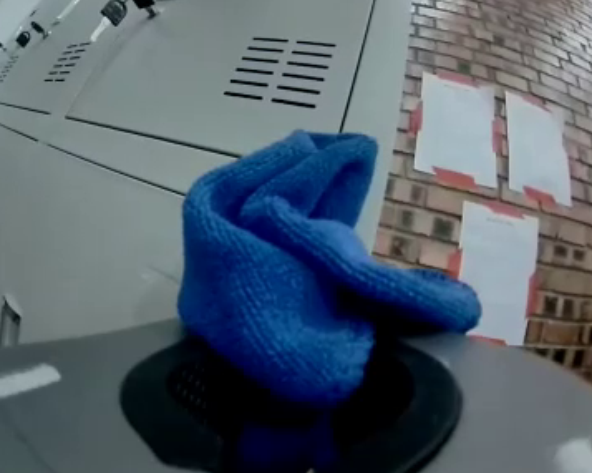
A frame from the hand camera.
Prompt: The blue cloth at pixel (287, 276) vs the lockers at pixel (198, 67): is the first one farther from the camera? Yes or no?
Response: No

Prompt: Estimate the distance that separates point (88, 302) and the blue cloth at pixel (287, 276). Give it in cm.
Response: 15.5 centimeters

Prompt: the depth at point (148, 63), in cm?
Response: 16.3 centimeters

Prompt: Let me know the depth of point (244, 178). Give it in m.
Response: 0.079 meters

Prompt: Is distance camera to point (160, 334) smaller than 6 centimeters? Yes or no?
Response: No

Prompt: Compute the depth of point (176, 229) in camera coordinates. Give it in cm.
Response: 13.7 centimeters

